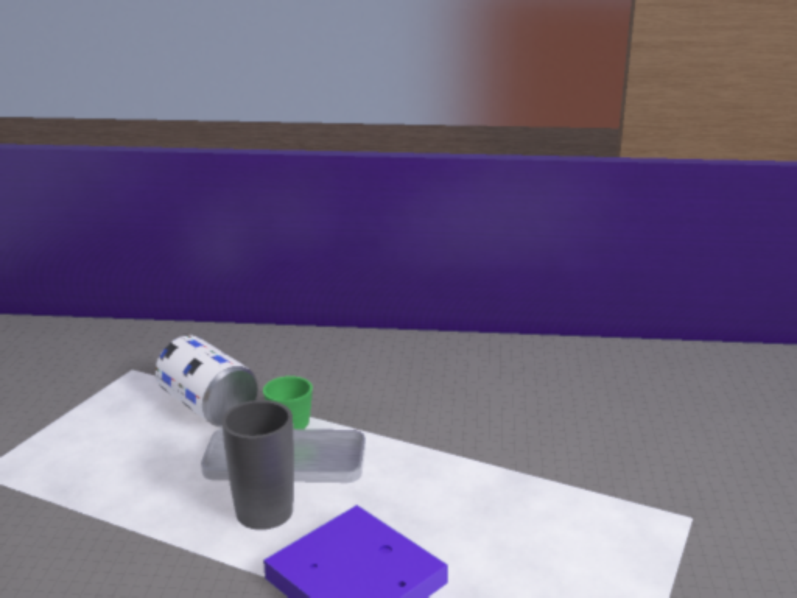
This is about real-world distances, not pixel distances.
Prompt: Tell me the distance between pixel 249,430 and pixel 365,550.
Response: 6.6 inches

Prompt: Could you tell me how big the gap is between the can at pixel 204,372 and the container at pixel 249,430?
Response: 4.8 inches

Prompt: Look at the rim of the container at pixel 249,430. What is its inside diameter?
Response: 2.3 inches

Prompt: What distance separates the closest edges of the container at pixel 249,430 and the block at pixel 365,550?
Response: 1.8 inches

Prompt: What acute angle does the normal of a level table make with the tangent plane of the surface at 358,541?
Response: 90°

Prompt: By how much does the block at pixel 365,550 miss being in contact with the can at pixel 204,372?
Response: 8.8 inches

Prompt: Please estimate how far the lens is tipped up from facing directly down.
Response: 65°

